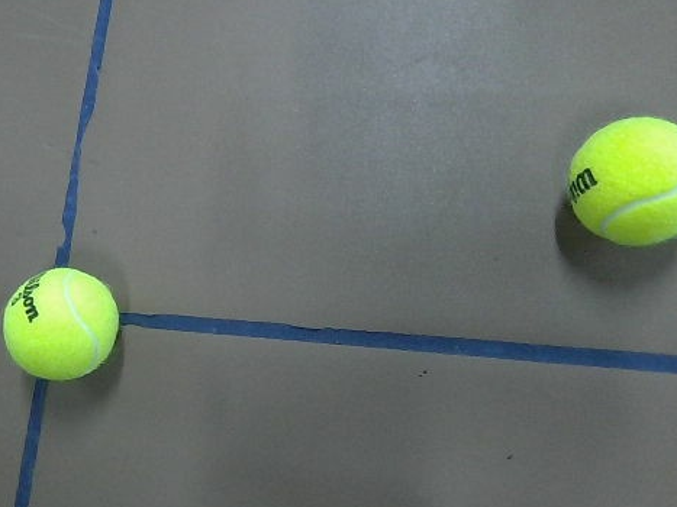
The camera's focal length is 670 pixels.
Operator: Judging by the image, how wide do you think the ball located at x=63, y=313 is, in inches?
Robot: 2.6 inches.
